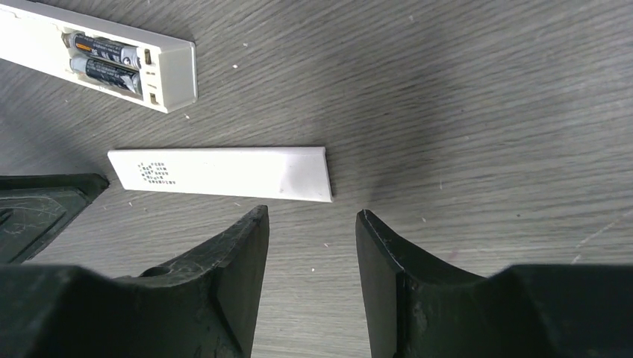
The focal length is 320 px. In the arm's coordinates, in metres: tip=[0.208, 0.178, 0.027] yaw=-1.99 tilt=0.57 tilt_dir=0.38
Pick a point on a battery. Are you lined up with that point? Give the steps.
Battery: at (101, 71)
Spot straight below the gripper: (324, 200)
Error right in the image ≈ -0.104 m
Error up in the image ≈ 0.059 m
Image right, in the arm's axes = (cos(yaw), sin(yaw)) = (cos(-1.99), sin(-1.99)) = (-0.407, -0.913)
Image up, in the arm's axes = (-sin(yaw), cos(yaw)) = (0.913, -0.407)
Move = error right * image right + error up * image up = -0.104 * (-0.407, -0.913) + 0.059 * (0.913, -0.407) = (0.096, 0.071) m
Goal = tip + move = (0.208, 0.178) + (0.096, 0.071) = (0.304, 0.249) m
Distance to move = sqrt(0.096^2 + 0.071^2) = 0.119 m
Lined up (within 0.02 m)? 0.119 >= 0.02, so no
